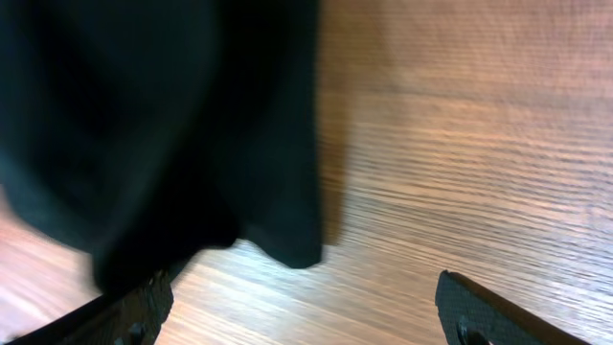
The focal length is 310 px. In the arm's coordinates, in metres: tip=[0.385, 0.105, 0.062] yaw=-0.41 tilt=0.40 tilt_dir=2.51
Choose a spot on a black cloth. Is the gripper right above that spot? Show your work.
Black cloth: pixel (158, 159)
Where the gripper would land: (359, 194)
Gap right in the picture ≈ -0.123 m
Gap up in the picture ≈ 0.008 m
Picture right, in the arm's axes = (cos(yaw), sin(yaw)) = (cos(-0.41), sin(-0.41)) = (0.917, -0.399)
Picture up, in the arm's axes = (-sin(yaw), cos(yaw)) = (0.399, 0.917)
Move = gap right × picture right + gap up × picture up = -0.123 × (0.917, -0.399) + 0.008 × (0.399, 0.917) = (-0.110, 0.056) m
Target = tip + move = (0.385, 0.105) + (-0.110, 0.056) = (0.275, 0.161) m
Length of the move = √((-0.110)² + 0.056²) = 0.123 m
Lined up (within 0.02 m)? 0.123 ≥ 0.02, so no
